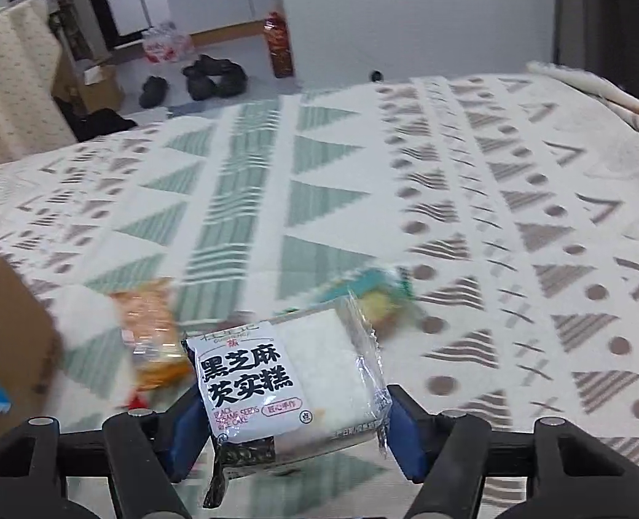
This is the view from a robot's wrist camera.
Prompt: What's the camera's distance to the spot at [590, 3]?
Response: I'd estimate 46.6 cm.

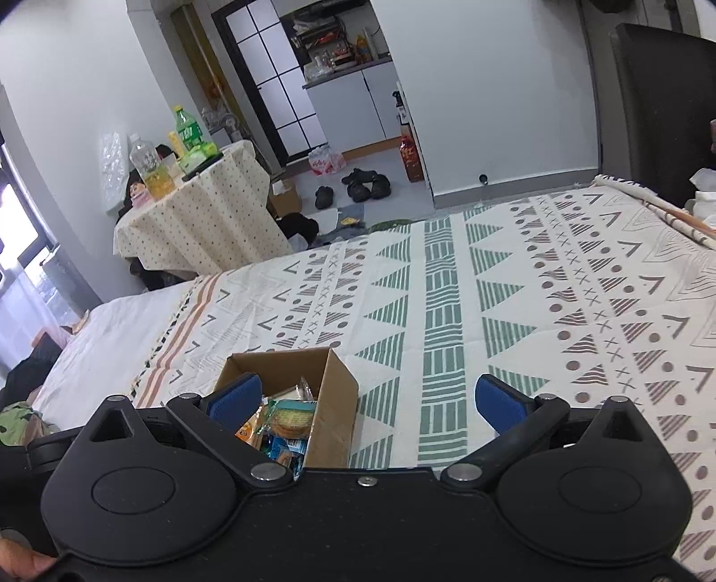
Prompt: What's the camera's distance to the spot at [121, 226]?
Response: I'd estimate 83.2 cm.

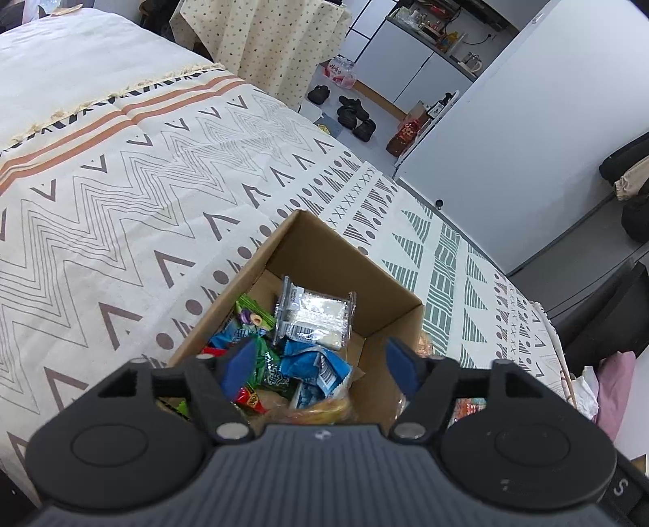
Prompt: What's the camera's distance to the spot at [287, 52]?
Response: I'd estimate 62.8 cm.

